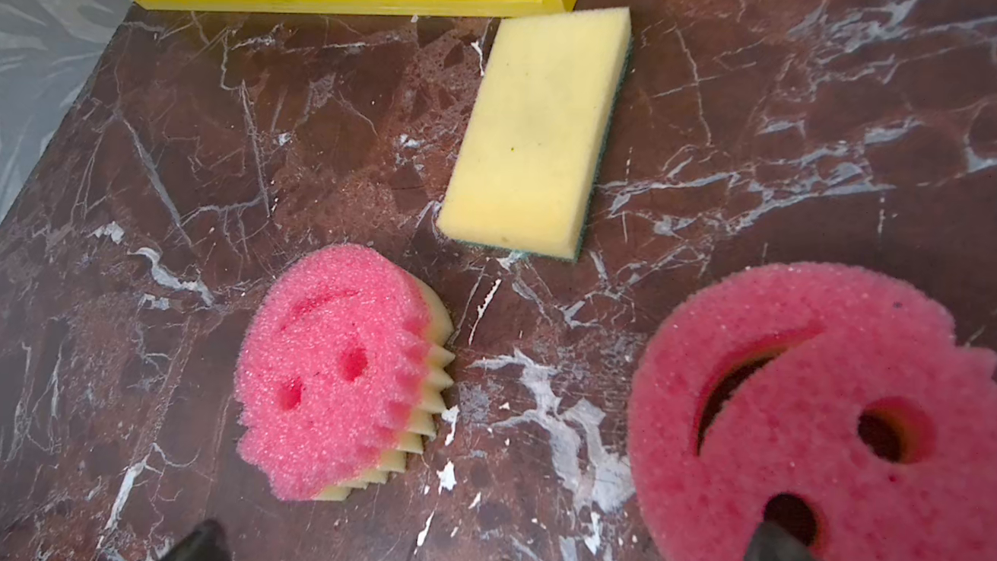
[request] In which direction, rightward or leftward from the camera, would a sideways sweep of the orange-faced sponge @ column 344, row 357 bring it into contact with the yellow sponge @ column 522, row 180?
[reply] rightward
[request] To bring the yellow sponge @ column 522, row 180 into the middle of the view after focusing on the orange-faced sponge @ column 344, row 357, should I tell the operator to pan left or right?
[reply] right
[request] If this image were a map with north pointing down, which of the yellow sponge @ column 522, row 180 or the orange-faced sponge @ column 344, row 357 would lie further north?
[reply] the orange-faced sponge
